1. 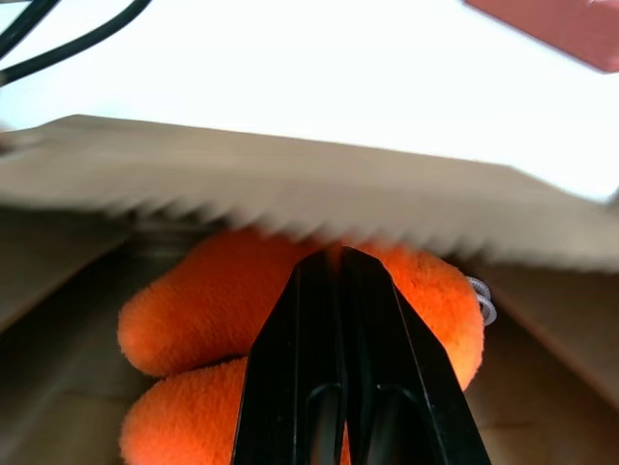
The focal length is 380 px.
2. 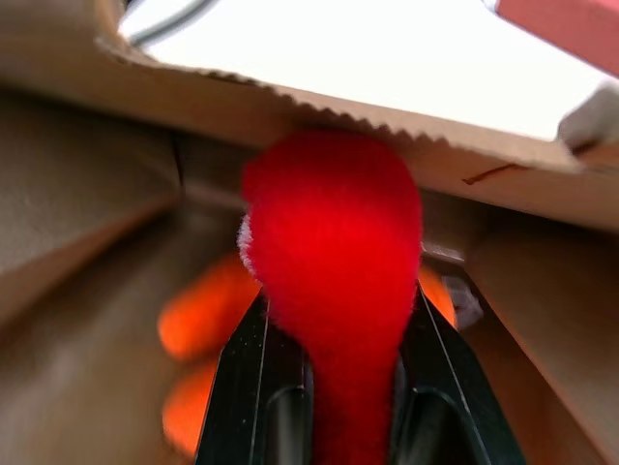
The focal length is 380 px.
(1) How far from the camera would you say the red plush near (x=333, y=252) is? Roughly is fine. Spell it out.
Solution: two inches
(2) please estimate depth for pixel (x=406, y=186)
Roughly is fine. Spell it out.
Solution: three inches
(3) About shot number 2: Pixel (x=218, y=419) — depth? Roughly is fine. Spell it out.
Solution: two inches
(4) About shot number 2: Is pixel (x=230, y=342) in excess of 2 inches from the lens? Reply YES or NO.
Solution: YES
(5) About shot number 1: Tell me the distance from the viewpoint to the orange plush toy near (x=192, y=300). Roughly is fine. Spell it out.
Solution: four inches
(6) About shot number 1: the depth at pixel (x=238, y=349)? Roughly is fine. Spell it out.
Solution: four inches
